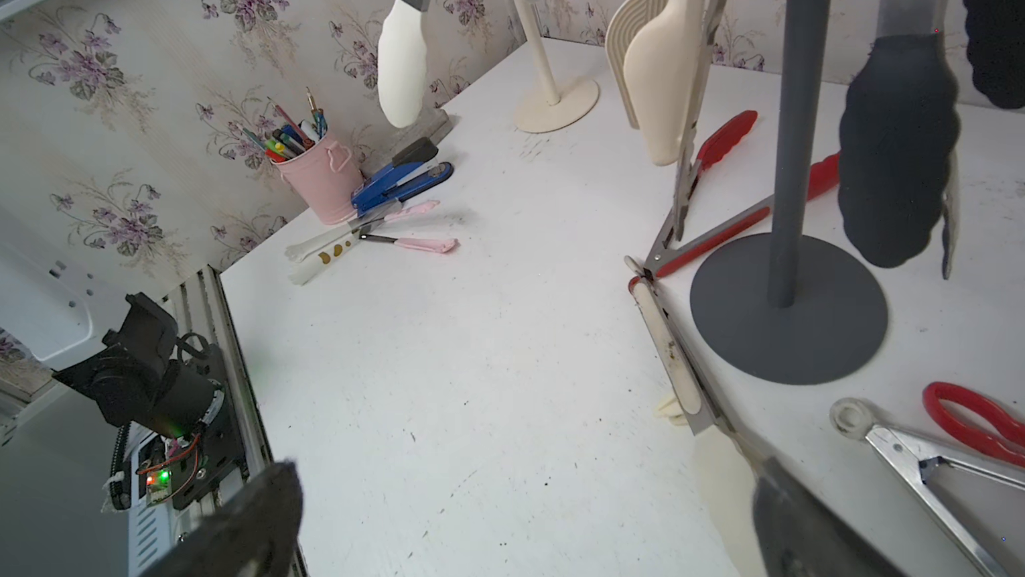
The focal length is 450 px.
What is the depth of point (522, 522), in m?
0.330
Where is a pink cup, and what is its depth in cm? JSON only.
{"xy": [323, 173], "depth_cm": 64.4}
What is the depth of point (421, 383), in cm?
44.2
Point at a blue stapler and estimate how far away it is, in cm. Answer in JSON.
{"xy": [386, 187], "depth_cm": 66.4}
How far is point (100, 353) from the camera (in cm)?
39.9
